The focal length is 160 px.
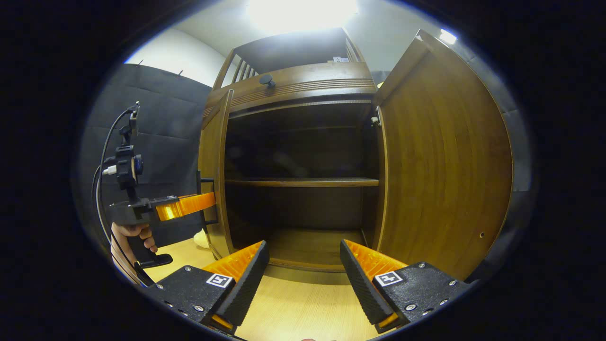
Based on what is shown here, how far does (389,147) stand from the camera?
10.18 inches

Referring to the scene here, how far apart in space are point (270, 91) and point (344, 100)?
0.206 meters

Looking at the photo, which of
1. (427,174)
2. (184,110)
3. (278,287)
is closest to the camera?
(427,174)

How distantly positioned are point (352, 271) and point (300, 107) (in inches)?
15.60

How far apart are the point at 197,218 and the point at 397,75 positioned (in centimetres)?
142.7

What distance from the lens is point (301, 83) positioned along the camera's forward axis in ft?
1.118

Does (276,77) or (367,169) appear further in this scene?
(367,169)

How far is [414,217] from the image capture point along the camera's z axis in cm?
16.7

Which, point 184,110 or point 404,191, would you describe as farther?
point 184,110

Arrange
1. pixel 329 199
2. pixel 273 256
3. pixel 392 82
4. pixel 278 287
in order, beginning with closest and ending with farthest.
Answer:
1. pixel 392 82
2. pixel 278 287
3. pixel 273 256
4. pixel 329 199

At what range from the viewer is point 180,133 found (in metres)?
0.856

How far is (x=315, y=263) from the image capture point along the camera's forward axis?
372mm

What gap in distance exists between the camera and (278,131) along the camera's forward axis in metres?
0.656

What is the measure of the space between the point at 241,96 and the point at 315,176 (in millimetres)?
464

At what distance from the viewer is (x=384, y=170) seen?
0.282 m

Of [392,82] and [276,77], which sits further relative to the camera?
[276,77]

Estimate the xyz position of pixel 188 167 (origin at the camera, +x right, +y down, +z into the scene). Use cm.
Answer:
(-91.4, -5.7, 94.0)

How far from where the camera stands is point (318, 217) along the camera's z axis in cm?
68.9

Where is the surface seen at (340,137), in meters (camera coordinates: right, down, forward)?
(0.156, -0.178, 0.620)

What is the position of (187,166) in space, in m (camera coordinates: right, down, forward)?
(-0.916, -0.074, 0.935)

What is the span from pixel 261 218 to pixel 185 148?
0.883 meters

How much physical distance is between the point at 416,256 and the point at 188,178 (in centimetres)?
133.3

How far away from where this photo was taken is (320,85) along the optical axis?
1.075 ft
